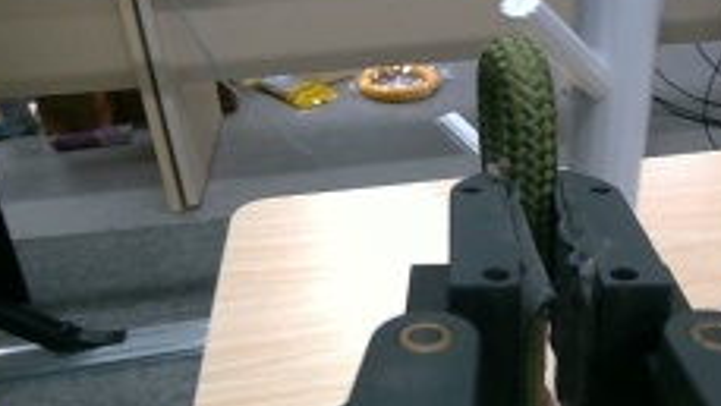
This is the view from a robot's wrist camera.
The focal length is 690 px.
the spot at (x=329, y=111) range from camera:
2.25 meters
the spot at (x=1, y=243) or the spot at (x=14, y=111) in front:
the spot at (x=1, y=243)
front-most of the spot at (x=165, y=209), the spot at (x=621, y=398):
the spot at (x=621, y=398)
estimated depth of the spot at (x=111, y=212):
1.79 meters
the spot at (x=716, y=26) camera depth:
1.56 meters
